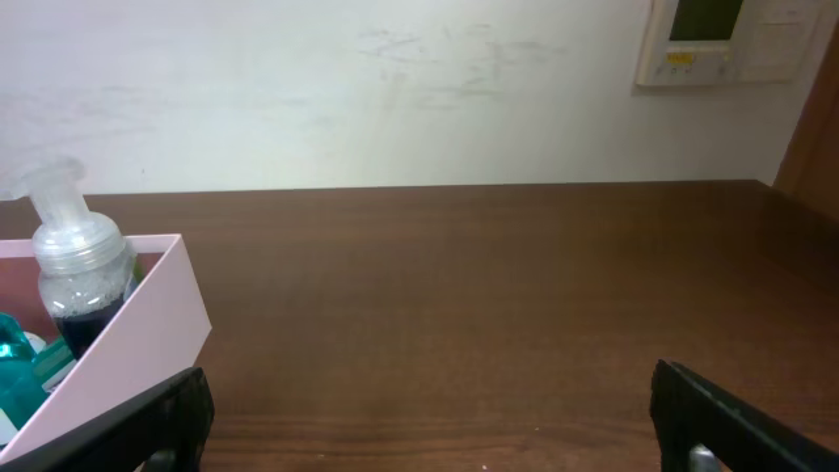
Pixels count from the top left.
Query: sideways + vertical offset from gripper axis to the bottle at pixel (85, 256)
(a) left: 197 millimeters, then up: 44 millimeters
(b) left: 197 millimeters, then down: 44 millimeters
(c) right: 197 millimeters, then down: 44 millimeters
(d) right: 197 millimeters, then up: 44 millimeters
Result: b
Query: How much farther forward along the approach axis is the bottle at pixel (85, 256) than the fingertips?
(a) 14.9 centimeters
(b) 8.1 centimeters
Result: a
